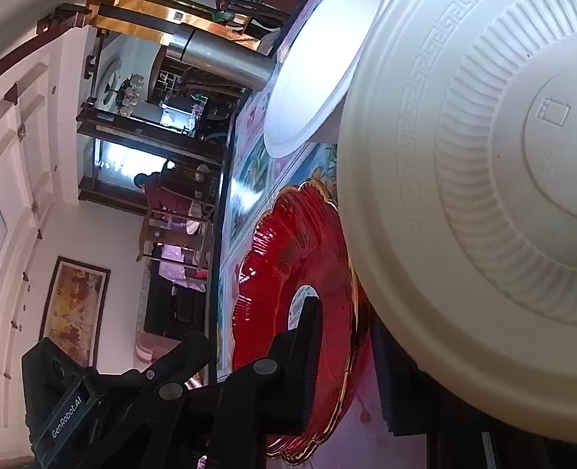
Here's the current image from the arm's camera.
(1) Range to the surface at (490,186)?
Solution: 79 millimetres
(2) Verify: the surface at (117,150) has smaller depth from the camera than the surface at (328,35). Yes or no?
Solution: no
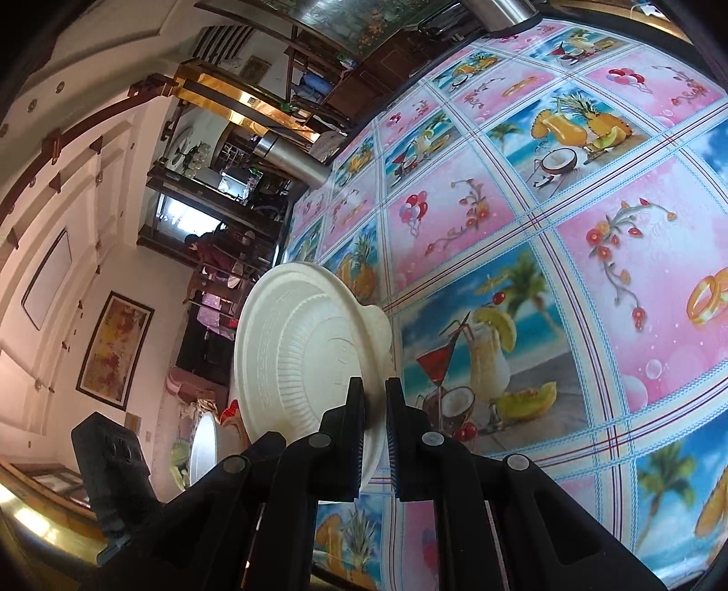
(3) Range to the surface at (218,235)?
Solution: 2842 millimetres
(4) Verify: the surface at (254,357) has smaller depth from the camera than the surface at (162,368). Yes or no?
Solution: yes
